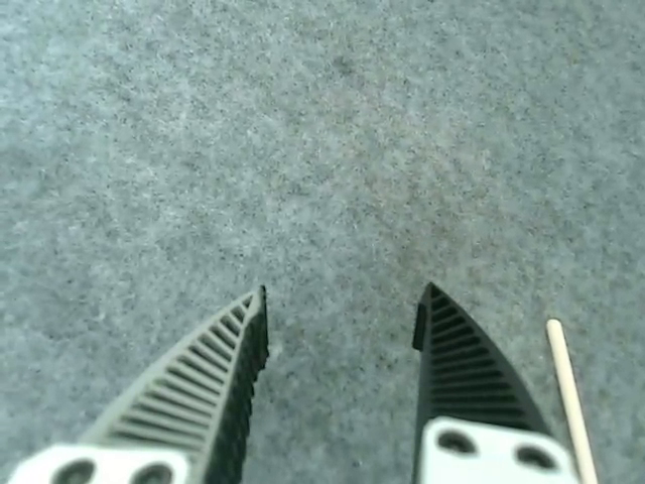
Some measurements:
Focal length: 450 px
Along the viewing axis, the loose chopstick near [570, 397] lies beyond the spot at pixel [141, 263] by 3.0 cm.
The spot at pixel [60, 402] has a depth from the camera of 13.2 cm.
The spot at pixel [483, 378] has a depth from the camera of 9.2 cm.
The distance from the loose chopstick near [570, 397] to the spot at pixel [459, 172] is 9.8 cm.
